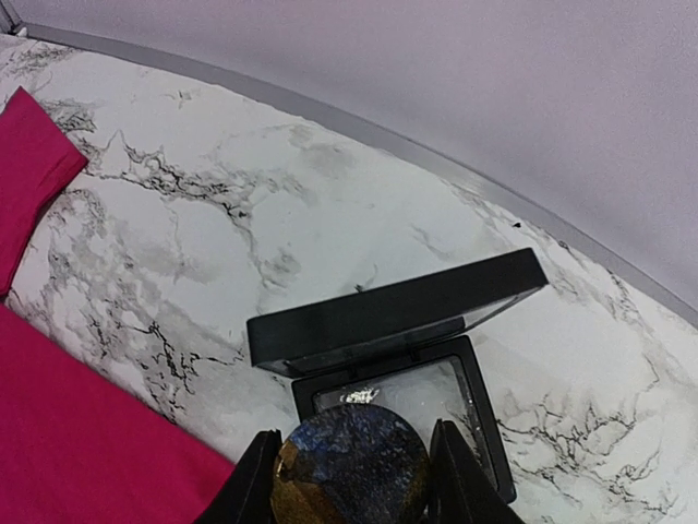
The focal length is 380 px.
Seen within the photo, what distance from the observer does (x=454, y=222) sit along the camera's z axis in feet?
0.56

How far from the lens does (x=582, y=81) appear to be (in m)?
0.12

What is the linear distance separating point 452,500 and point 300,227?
13.1 centimetres

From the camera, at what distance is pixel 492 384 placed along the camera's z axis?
138 millimetres

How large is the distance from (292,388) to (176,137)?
6.15 inches

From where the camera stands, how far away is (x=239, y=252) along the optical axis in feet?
0.54

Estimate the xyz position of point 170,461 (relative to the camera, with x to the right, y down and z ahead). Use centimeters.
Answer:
(-6.8, 8.0, 12.5)

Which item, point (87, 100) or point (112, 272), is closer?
point (112, 272)

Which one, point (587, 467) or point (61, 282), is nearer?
point (587, 467)

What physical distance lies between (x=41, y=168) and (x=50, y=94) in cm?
10.8

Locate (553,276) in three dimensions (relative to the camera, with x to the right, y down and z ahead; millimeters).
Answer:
(101, 8, 158)

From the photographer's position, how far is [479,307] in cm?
8.0

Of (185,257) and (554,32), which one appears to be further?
(185,257)

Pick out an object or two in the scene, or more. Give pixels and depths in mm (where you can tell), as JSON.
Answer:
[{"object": "open black display box", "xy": [398, 349]}, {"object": "curved grey back wall", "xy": [437, 87], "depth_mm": 166}]

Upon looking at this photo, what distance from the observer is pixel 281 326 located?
77mm

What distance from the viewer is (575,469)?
120mm

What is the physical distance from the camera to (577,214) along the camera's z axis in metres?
0.17

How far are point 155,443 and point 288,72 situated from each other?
0.690 feet
